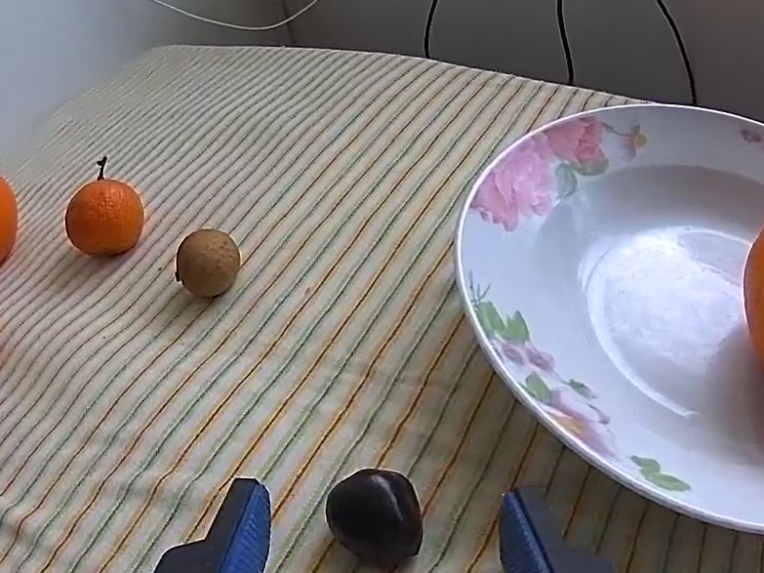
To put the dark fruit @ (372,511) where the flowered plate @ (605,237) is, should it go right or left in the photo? right
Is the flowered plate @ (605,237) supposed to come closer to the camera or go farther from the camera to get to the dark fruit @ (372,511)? closer
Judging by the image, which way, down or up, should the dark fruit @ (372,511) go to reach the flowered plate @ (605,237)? up
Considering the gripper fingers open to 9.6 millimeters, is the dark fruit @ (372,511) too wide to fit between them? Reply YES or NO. YES
